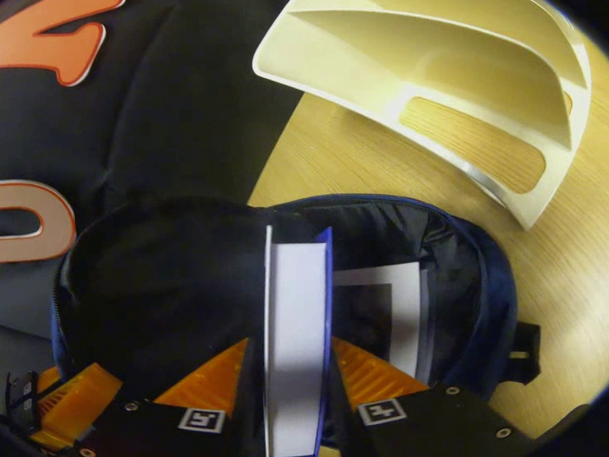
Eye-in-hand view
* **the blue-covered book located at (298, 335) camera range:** 11.5 centimeters
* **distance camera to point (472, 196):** 20.5 centimeters
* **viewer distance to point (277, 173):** 48.4 centimeters
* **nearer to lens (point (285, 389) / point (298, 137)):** Point (285, 389)
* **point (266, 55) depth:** 18.6 centimeters
